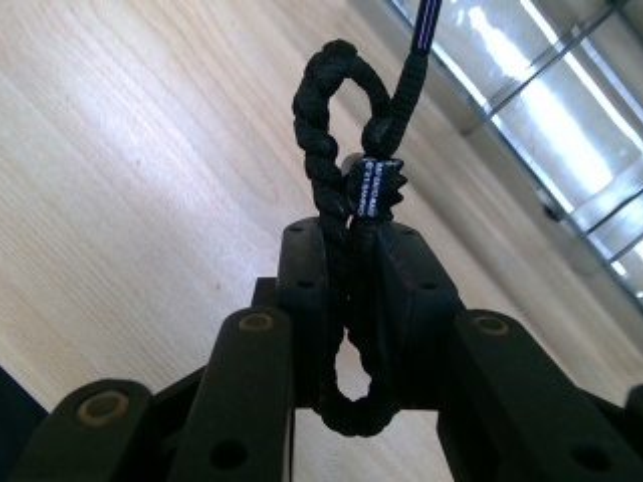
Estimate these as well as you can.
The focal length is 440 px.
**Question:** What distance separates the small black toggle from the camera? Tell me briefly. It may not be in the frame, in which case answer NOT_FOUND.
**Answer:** Approximately 9.4cm.

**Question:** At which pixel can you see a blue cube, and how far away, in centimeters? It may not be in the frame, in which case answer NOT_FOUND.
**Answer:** NOT_FOUND

